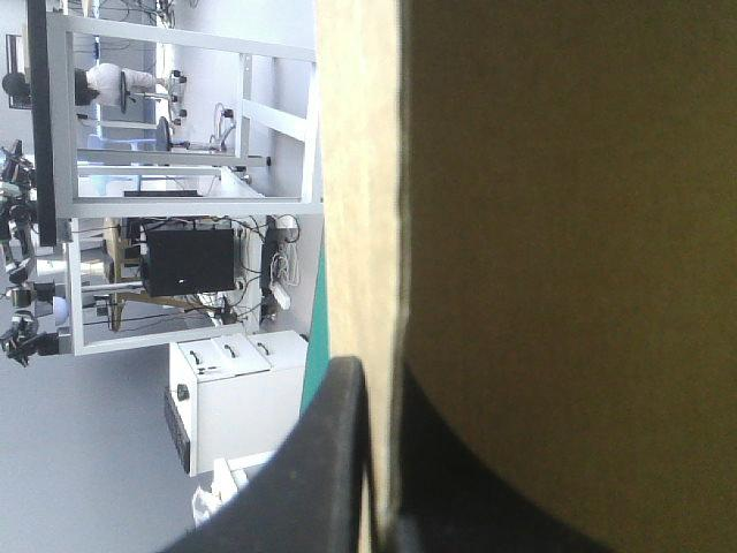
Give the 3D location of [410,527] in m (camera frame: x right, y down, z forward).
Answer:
(0.005, 0.030, 0.063)

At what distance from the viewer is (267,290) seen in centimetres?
306.7

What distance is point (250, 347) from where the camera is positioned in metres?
2.847

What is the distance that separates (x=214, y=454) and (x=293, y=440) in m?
2.754

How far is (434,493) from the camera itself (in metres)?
0.070

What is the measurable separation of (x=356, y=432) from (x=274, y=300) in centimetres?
309.0

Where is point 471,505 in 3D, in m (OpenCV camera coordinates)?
(0.012, 0.030, 0.067)

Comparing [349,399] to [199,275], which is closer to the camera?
[349,399]

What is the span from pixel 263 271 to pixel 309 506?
2977 mm

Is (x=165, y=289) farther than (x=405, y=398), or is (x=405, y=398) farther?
(x=165, y=289)

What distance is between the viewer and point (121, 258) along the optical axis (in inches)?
119.49

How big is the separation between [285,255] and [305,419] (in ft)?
9.723

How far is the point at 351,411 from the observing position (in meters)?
0.093

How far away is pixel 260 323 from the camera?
10.674 ft

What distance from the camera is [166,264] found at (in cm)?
283.2

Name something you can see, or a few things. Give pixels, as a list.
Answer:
- box [553,230]

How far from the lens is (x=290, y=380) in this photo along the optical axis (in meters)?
2.677

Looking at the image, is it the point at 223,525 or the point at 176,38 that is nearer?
the point at 223,525
